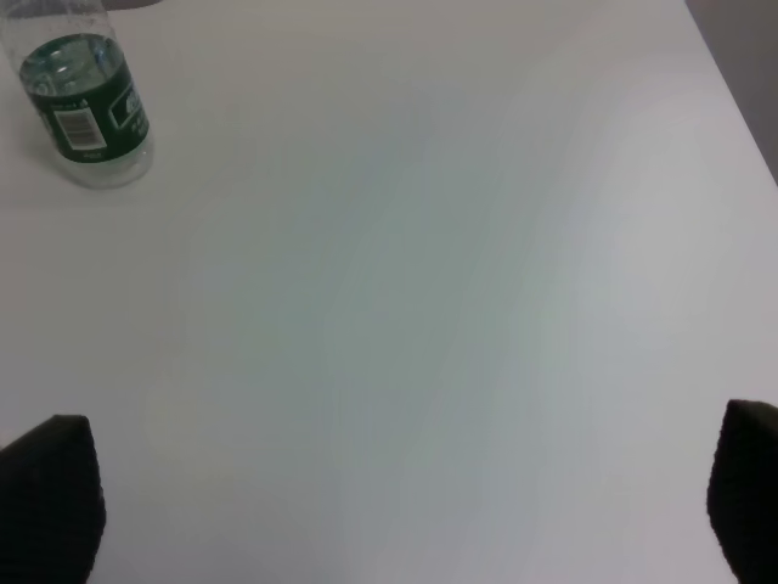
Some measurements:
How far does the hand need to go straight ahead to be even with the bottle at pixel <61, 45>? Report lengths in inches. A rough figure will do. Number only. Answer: 12
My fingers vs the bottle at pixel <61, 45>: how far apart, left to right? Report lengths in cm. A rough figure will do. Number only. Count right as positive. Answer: -17
